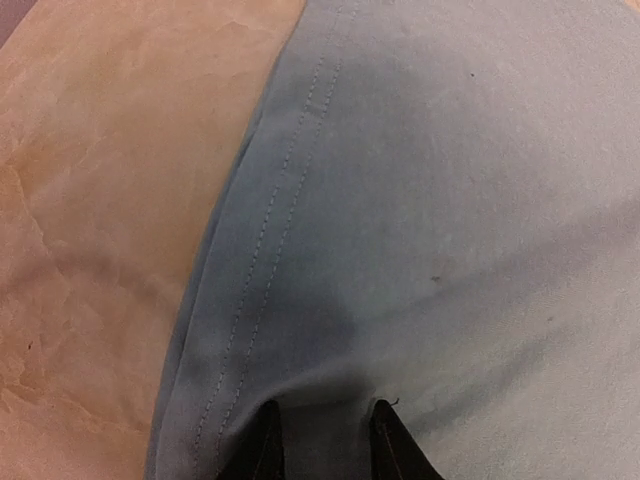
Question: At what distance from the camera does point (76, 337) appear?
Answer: approximately 9.9cm

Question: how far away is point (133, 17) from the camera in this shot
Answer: approximately 12.7cm

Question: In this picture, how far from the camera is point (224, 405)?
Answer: approximately 9.7cm

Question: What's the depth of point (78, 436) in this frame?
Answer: approximately 9.2cm

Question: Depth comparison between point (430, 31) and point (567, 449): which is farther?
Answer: point (430, 31)

